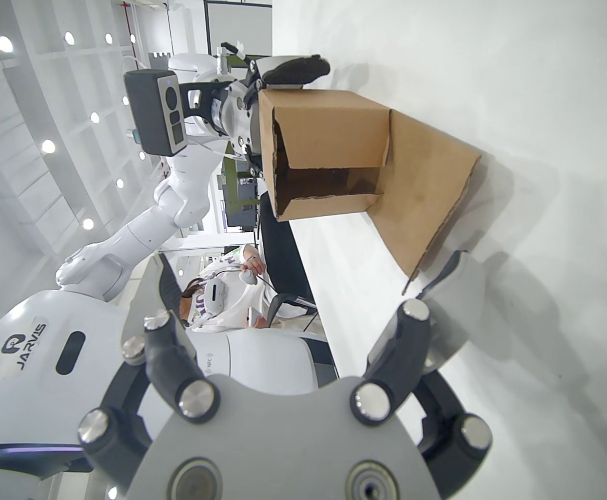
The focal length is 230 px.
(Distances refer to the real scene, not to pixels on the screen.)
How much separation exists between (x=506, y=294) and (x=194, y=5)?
777.9cm

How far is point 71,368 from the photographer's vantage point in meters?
0.323

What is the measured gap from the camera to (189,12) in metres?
4.710

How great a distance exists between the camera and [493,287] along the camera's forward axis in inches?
3.83

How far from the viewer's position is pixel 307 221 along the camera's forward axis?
0.411 m

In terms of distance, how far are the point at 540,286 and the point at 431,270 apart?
0.185 feet

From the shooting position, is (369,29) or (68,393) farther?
(68,393)

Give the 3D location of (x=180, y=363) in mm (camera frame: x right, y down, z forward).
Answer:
(-36, 33, 67)

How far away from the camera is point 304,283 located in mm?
888

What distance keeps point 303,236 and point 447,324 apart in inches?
15.11

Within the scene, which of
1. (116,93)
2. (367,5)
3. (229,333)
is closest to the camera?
(367,5)

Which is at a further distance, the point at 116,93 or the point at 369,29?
the point at 116,93

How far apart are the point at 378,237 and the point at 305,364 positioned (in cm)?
43.5

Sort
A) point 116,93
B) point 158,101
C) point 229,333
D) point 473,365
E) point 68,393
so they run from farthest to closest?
point 116,93, point 229,333, point 68,393, point 158,101, point 473,365

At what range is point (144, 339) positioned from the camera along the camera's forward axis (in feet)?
0.250

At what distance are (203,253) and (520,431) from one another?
619.9 centimetres

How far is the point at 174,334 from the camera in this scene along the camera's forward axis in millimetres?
76

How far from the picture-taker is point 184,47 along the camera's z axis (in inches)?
204.39

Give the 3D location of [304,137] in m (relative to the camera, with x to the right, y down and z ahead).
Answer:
(0.001, -0.068, 0.134)

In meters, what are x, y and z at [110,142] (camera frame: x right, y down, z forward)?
(-4.339, -2.409, 4.734)

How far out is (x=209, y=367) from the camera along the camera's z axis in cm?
43.9

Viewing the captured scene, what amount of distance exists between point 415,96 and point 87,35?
7201 millimetres

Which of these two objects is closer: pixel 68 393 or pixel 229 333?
pixel 68 393
